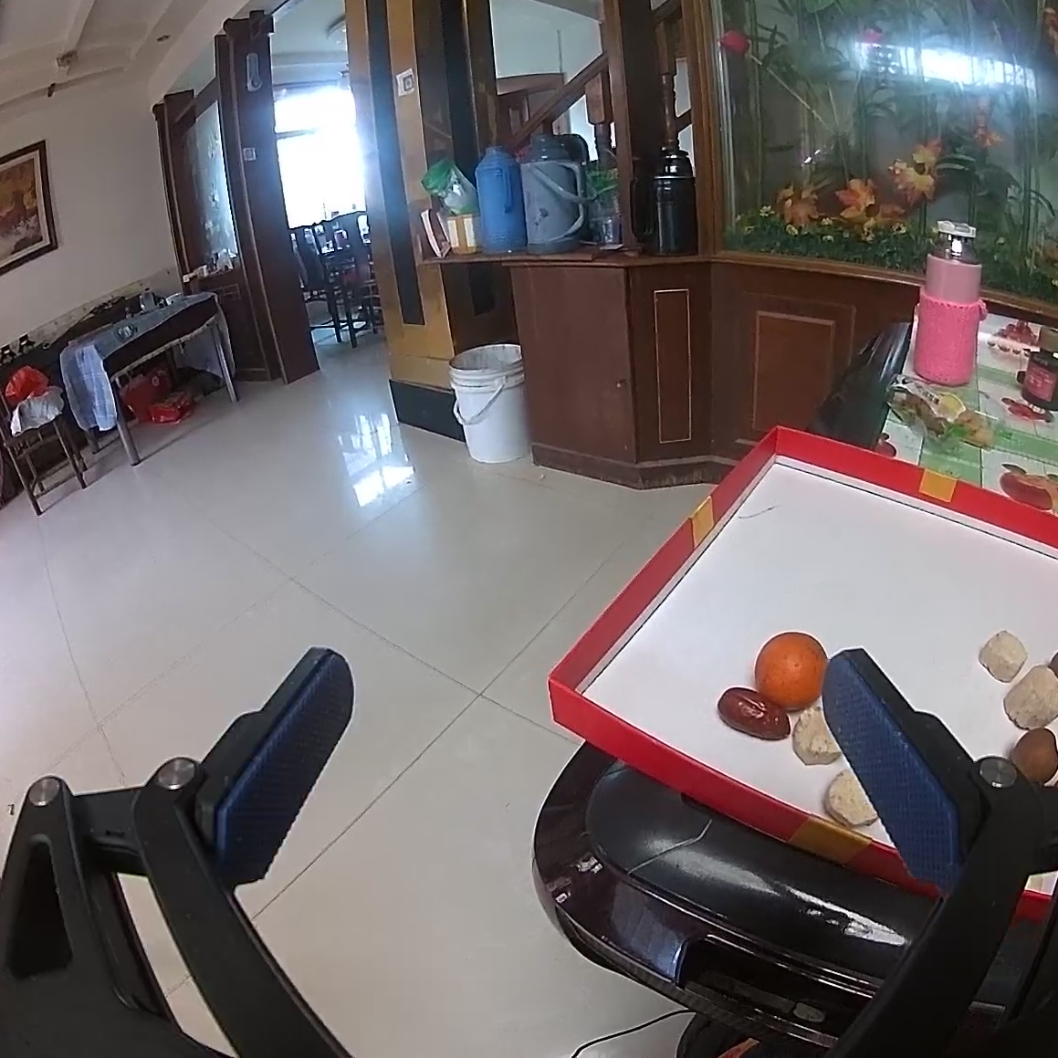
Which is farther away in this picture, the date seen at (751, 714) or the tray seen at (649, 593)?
tray
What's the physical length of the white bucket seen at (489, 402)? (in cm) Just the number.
44.2
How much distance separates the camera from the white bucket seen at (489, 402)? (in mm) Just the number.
1928
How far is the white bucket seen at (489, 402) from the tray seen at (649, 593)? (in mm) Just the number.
1738
